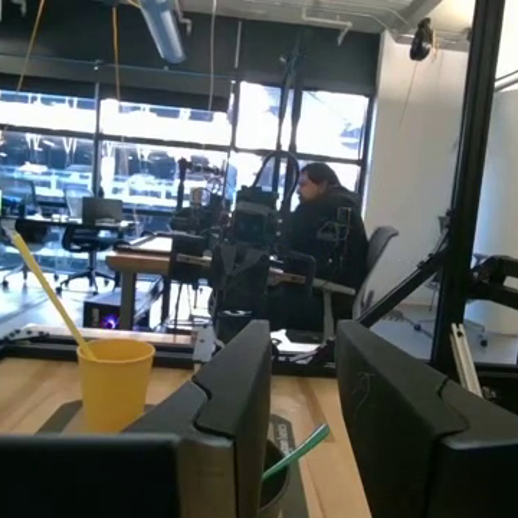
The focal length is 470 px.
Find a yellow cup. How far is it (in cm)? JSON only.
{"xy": [114, 373], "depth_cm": 47.7}
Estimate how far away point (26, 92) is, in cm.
435.1
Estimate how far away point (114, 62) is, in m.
4.331
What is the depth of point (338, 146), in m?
4.500
